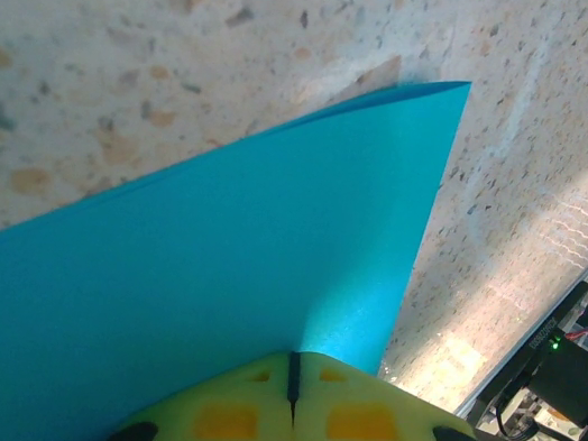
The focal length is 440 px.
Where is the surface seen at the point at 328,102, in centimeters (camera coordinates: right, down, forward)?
(0.5, -1.7, 6.2)

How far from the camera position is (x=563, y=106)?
133 mm

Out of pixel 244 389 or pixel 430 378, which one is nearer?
pixel 244 389

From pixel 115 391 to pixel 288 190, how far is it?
0.122 feet

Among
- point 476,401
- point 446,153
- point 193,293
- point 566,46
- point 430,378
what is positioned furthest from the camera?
point 476,401

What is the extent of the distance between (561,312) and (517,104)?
0.402m

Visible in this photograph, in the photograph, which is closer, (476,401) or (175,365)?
(175,365)

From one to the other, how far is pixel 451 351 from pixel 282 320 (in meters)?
0.152

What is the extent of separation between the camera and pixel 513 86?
101 millimetres

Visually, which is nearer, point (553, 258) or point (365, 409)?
point (365, 409)

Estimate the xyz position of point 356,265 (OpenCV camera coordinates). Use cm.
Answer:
(1.3, 0.9, 8.8)

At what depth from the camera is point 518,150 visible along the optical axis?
0.126m

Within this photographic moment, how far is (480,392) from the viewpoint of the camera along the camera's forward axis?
37.4 centimetres

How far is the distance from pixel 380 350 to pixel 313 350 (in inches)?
1.44

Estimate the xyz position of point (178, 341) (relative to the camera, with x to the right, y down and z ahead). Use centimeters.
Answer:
(-1.7, 1.8, 6.4)

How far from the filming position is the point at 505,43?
0.289 ft

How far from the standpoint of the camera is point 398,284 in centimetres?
10.8

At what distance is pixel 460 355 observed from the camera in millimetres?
223

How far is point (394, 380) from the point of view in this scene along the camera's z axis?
6.44 inches

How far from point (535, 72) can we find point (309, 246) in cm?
7.6

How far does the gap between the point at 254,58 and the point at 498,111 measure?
2.95 inches

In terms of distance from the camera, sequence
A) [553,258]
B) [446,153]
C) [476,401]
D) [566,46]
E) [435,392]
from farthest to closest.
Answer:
[476,401] > [553,258] > [435,392] > [566,46] > [446,153]

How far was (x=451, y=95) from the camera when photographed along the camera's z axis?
0.079 m
